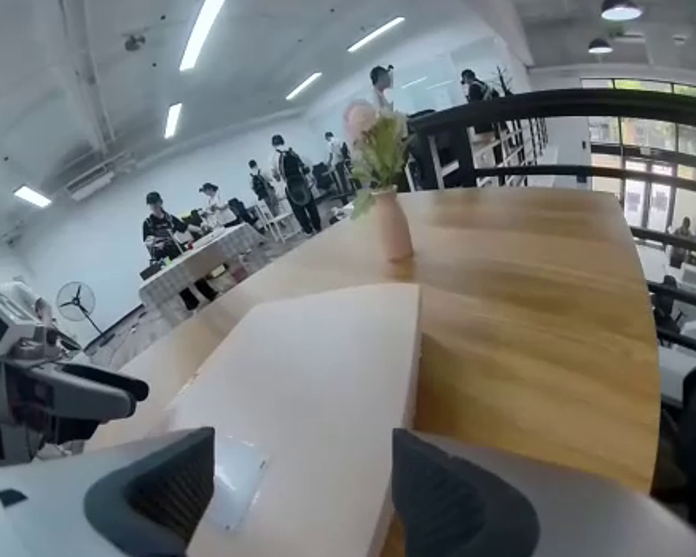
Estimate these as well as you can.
point (132, 148) or point (255, 529) in front: point (255, 529)
point (234, 112) depth value (metres): 4.86
range to point (85, 344) (metres): 3.00
sensor-to-point (117, 180) distance (metres): 3.57
farther from viewpoint point (263, 140) vs point (297, 207): point (263, 140)
3D distance between point (297, 207) and point (117, 180) (metres): 4.10
point (132, 148) to point (234, 112) dist (metres): 2.48
